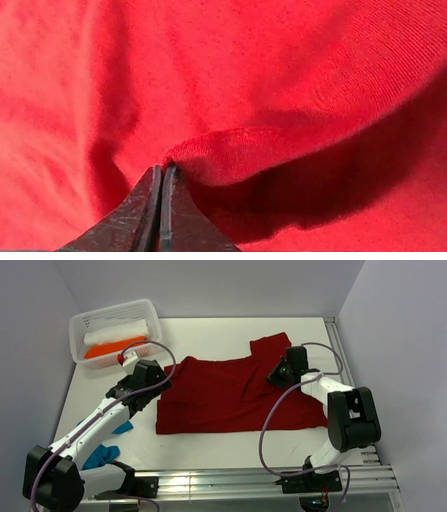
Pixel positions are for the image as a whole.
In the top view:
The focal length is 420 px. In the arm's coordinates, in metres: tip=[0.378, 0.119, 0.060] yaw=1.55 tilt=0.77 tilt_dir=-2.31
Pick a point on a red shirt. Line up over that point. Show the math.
Red shirt: pixel (256, 32)
Where the gripper would land: (228, 135)
Error right in the picture ≈ 0.010 m
Error up in the picture ≈ 0.046 m
Picture right, in the arm's axes = (cos(yaw), sin(yaw)) = (cos(1.55), sin(1.55)) = (0.021, 1.000)
Picture up, in the arm's axes = (-sin(yaw), cos(yaw)) = (-1.000, 0.021)
Move = error right · picture right + error up · picture up = 0.010 · (0.021, 1.000) + 0.046 · (-1.000, 0.021) = (-0.046, 0.011) m
Target = tip + move = (0.378, 0.119) + (-0.046, 0.011) = (0.332, 0.130) m
Distance to move = √((-0.046)² + 0.011²) = 0.047 m
Lined up before the move (within 0.02 m)? 0.047 ≥ 0.02, so no
